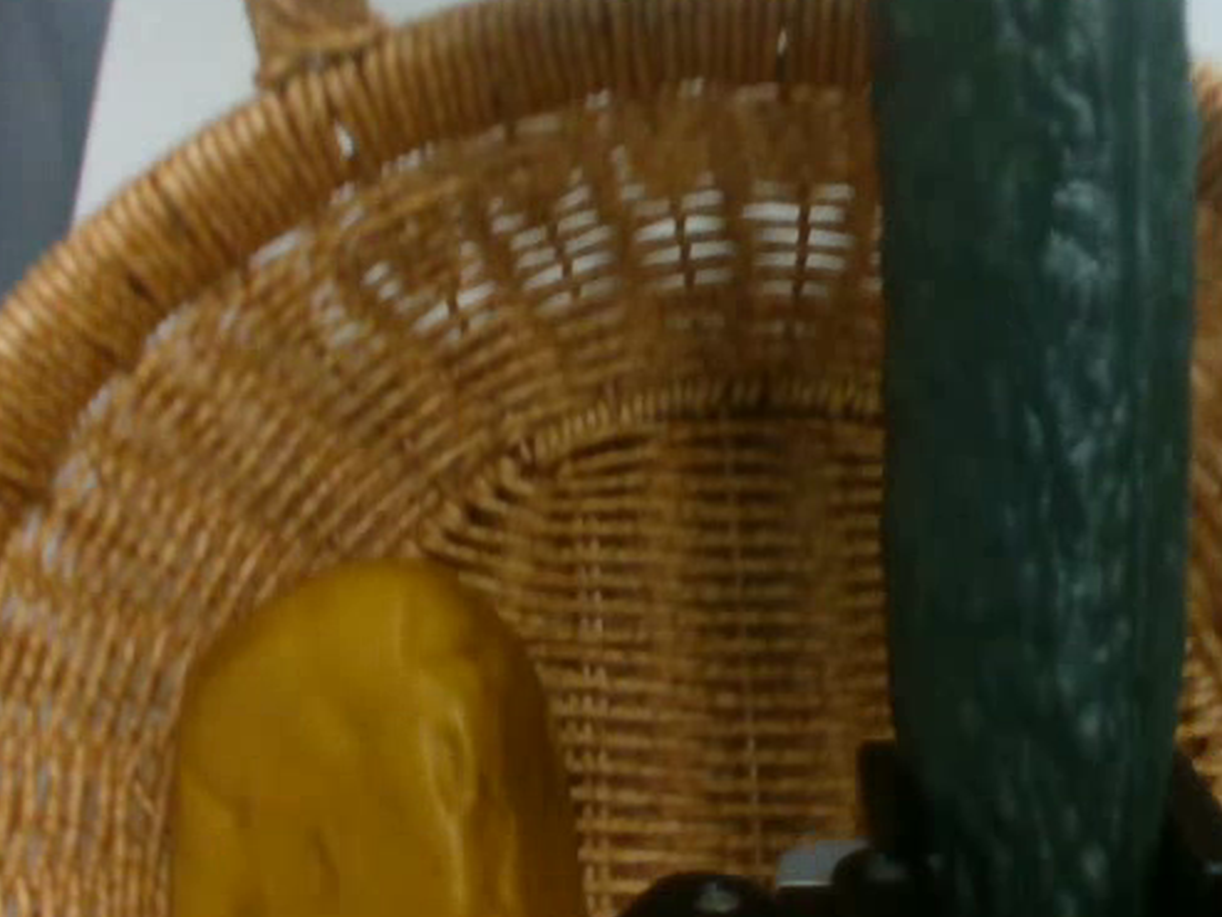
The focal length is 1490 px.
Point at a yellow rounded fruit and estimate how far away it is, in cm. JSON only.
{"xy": [370, 831], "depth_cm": 21.8}
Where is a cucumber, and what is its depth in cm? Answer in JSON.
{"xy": [1039, 462], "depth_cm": 13.5}
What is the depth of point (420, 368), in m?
0.272
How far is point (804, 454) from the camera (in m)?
0.276
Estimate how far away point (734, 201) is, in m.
0.258
